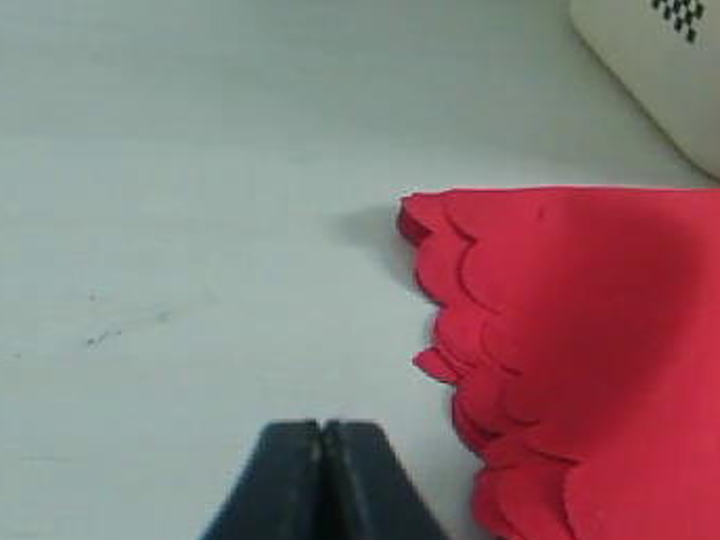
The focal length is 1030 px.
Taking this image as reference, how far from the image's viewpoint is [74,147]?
0.464 meters

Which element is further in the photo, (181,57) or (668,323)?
(181,57)

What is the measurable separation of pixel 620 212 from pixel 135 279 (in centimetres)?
20.6

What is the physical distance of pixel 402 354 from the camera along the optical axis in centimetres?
38.4

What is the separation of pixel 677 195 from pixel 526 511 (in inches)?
7.69

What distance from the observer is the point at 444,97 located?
1.797ft

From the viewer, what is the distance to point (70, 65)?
1.711 feet

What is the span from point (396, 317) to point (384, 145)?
0.128 meters

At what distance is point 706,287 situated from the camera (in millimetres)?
408

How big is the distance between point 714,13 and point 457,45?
0.160 metres

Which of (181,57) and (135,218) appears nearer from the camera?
(135,218)

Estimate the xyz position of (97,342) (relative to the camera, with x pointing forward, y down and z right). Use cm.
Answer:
(36.8, 2.6, -9.4)

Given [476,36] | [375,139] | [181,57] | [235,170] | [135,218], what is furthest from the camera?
[476,36]

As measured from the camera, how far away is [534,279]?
417 millimetres

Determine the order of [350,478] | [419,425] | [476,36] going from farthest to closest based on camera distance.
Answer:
[476,36]
[419,425]
[350,478]

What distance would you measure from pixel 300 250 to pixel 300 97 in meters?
0.130

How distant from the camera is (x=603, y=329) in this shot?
15.51 inches

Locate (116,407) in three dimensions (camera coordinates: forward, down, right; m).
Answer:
(0.345, 0.046, -0.082)

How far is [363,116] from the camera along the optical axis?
52.0 centimetres

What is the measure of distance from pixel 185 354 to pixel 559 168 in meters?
0.225

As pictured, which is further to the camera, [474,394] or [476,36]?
[476,36]

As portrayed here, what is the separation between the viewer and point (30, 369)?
353 mm

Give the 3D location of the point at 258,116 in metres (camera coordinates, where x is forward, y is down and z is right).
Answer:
(0.507, -0.077, -0.050)
